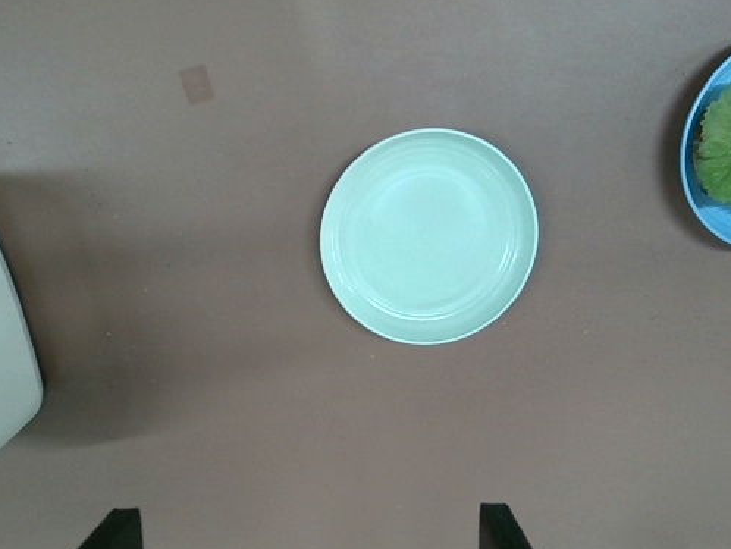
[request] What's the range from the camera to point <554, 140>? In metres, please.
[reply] 0.528 metres
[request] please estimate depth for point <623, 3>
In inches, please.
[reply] 19.8 inches
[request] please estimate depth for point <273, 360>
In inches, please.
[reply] 22.3 inches
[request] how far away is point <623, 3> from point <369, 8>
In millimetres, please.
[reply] 219 millimetres
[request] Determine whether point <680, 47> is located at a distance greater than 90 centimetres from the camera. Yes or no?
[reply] No
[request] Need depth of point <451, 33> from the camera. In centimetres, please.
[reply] 50.2 centimetres
